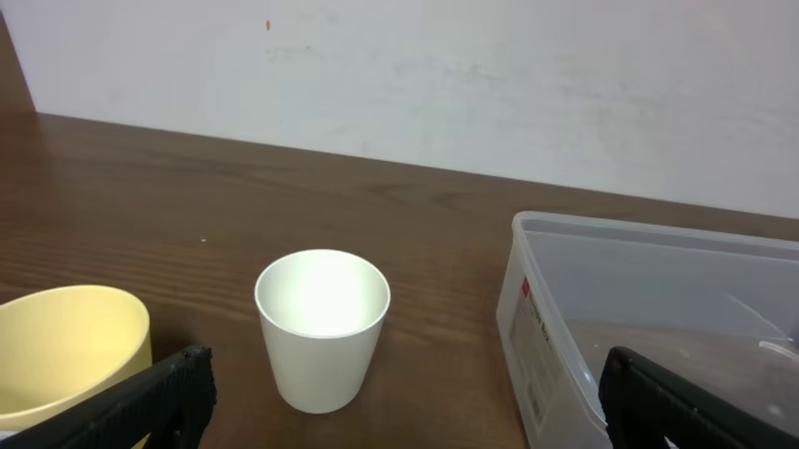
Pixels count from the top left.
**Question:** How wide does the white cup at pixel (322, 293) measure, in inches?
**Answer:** roughly 2.7 inches

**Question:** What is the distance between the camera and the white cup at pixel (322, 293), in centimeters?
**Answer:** 27.4 centimeters, roughly.

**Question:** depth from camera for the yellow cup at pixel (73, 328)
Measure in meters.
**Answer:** I'd estimate 0.218 meters.

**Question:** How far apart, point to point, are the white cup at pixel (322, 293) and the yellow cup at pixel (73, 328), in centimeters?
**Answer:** My estimate is 13.8 centimeters.

